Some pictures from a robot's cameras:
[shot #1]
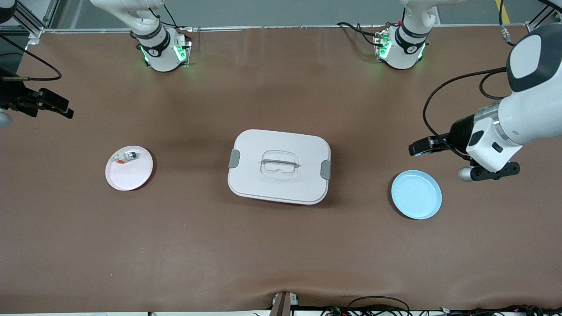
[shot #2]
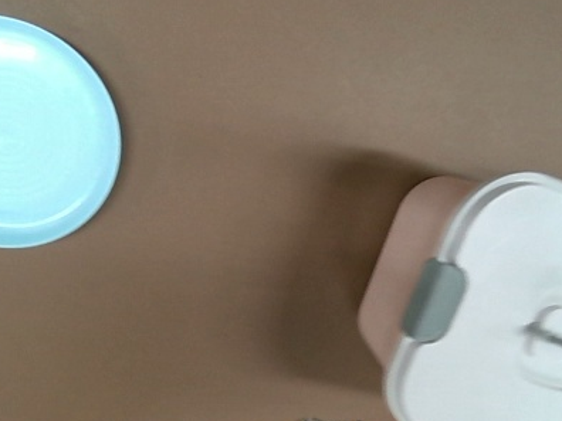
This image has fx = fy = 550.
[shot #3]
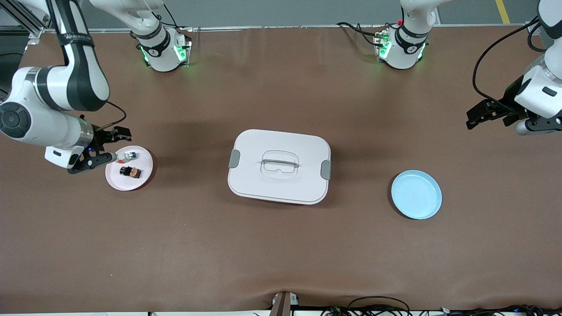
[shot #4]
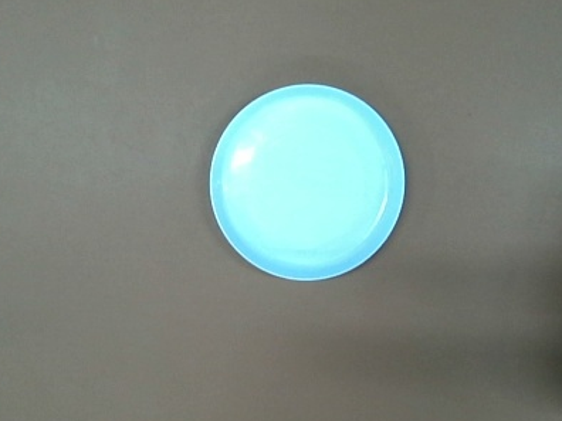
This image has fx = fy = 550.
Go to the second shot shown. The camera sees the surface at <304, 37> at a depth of 51.0 cm.
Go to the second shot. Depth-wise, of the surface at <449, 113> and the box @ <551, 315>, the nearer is the box @ <551, 315>.
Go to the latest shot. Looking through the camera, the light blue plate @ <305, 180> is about 54.1 cm away.
